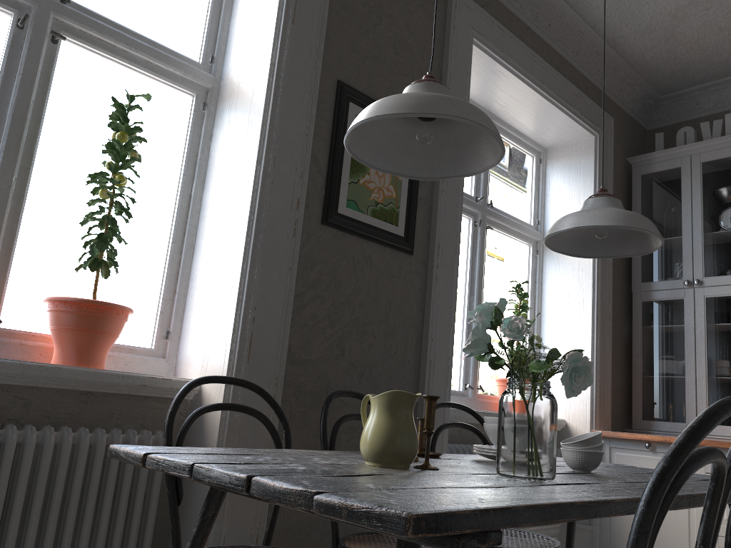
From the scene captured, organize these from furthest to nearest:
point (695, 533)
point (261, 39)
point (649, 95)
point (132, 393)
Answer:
1. point (649, 95)
2. point (695, 533)
3. point (261, 39)
4. point (132, 393)

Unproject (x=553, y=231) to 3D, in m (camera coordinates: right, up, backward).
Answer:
(0.52, 0.14, -2.05)

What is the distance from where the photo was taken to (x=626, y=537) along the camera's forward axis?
352 cm

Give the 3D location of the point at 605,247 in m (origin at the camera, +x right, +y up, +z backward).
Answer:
(0.76, 0.10, -2.26)

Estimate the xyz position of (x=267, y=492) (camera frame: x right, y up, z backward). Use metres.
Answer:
(-0.19, -0.34, -0.98)

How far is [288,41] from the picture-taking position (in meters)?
2.39

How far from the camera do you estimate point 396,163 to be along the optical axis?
1.65 m

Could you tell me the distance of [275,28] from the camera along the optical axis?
238cm

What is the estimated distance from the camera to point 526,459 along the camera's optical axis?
1.37 metres

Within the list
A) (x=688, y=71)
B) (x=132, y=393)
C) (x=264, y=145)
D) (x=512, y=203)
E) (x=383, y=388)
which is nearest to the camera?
(x=132, y=393)

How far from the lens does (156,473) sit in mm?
2018

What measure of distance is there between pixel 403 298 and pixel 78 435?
4.47 ft

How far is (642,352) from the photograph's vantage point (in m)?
4.14

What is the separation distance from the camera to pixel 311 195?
244 cm

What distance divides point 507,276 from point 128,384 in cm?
874

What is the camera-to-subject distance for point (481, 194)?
12.7 ft

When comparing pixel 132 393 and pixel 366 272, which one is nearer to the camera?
pixel 132 393

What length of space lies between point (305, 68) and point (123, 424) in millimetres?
1439

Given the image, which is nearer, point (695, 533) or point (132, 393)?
point (132, 393)

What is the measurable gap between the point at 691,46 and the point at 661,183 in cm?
88

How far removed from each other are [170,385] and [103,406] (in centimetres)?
21

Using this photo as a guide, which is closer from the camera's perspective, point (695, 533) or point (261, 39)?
point (261, 39)

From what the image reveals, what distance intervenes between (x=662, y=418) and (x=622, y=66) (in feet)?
7.72
